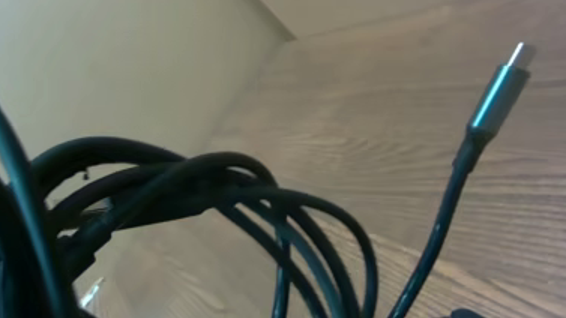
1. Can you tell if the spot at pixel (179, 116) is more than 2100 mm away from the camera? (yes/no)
No.
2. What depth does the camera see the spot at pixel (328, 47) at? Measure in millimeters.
950 mm.
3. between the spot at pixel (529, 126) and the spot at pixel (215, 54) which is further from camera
The spot at pixel (215, 54).
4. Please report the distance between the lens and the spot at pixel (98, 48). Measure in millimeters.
956 mm.
